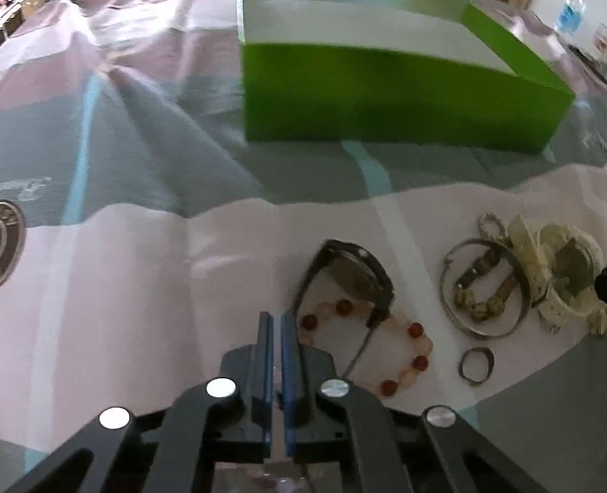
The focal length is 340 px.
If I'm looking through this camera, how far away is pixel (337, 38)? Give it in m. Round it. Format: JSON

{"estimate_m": 0.27}

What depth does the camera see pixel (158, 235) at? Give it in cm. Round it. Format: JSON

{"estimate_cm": 17}

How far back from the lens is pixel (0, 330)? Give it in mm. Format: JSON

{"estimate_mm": 129}

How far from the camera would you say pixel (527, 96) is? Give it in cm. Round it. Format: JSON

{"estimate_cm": 20}

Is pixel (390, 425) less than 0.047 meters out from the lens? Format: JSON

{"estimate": false}

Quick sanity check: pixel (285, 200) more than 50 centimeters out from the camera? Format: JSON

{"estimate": false}

